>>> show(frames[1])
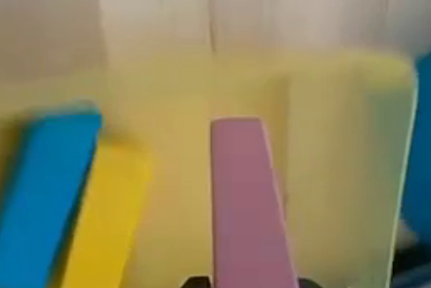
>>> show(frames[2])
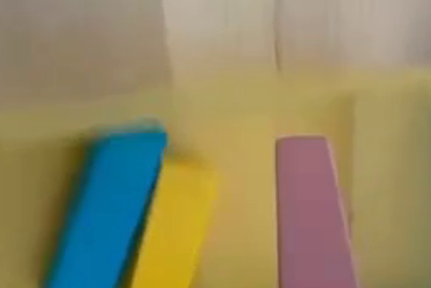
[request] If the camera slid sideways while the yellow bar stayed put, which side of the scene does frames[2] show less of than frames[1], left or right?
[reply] right
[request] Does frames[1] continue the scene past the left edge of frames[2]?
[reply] no
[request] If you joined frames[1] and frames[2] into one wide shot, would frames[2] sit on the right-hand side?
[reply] no
